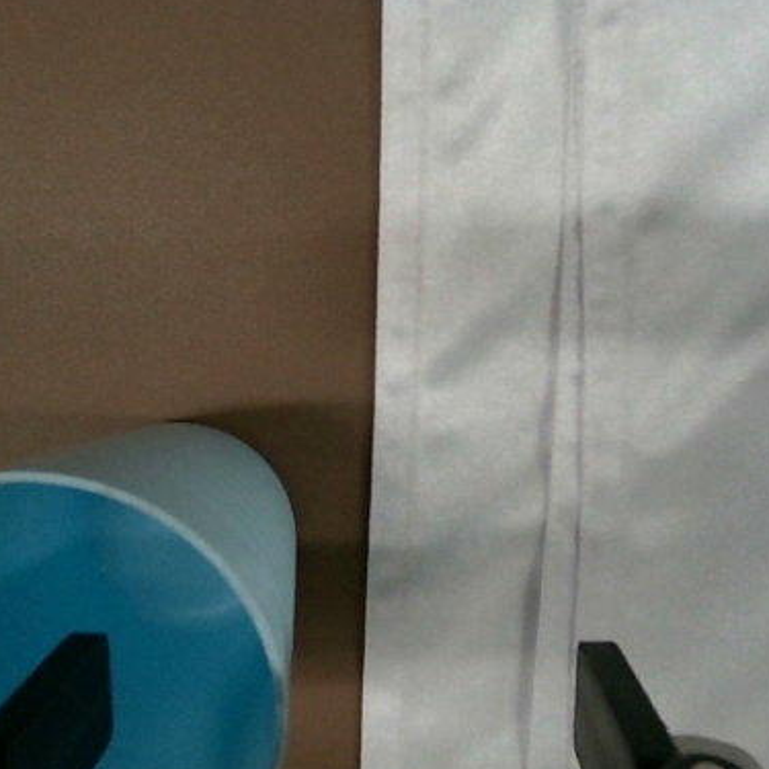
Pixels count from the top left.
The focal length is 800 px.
1. Which edge of the photo, right or left, is the smooth tapered blue cup at pixel (185, 614) farther from?
right
2. If a hook dragged the smooth tapered blue cup at pixel (185, 614) horizontally until it reached the nearer side edge of the picture, would it move right or left?
left
